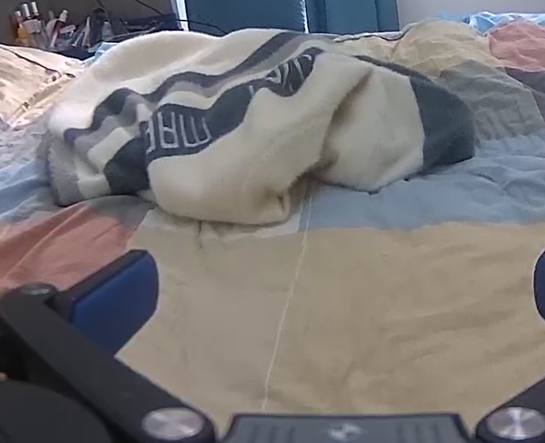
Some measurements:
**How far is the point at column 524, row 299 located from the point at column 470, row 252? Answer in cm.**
7 centimetres.

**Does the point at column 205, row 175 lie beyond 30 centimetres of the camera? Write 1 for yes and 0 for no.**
1

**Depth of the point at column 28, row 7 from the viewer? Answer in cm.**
159 centimetres.

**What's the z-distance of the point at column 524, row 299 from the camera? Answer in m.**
0.40 metres.

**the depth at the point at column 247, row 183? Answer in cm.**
56 centimetres.

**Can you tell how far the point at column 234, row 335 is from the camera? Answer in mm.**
446 millimetres.

